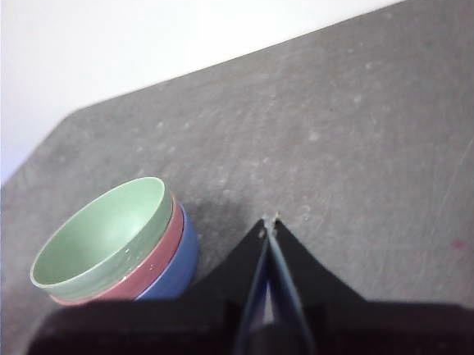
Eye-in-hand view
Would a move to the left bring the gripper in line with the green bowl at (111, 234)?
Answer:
yes
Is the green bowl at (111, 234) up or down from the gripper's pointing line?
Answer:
down
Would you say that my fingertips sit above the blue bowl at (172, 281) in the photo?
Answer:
yes
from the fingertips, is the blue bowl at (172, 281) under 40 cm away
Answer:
yes
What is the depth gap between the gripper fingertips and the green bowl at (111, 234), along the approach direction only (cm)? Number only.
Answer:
26.6
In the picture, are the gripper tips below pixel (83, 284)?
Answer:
no
